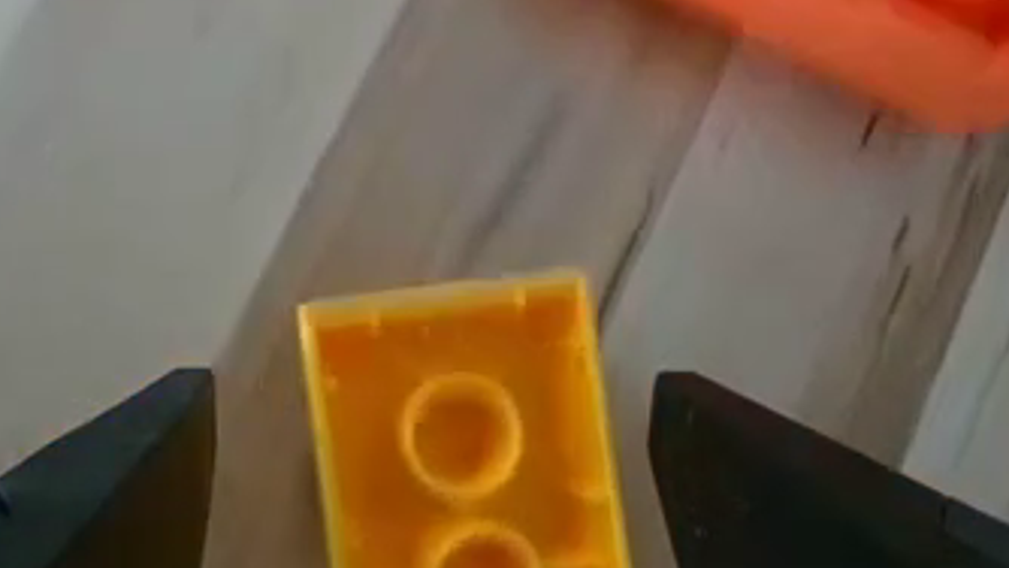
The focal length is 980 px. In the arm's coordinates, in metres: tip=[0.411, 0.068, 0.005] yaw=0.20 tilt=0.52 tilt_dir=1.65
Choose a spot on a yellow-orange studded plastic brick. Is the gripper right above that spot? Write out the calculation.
Yellow-orange studded plastic brick: pixel (481, 536)
Where the gripper would land: (453, 421)
Gap right in the image ≈ 0.002 m
Gap up in the image ≈ -0.013 m
Image right, in the arm's axes = (cos(yaw), sin(yaw)) = (cos(0.20), sin(0.20)) = (0.980, 0.199)
Image up, in the arm's axes = (-sin(yaw), cos(yaw)) = (-0.199, 0.980)
Move = gap right · image right + gap up · image up = 0.002 · (0.980, 0.199) + (-0.013) · (-0.199, 0.980) = (0.005, -0.012) m
Target = tip + move = (0.411, 0.068) + (0.005, -0.012) = (0.416, 0.056) m
Length of the move = √(0.005² + (-0.012)²) = 0.013 m
Lined up (within 0.02 m)? 0.013 < 0.02, so yes
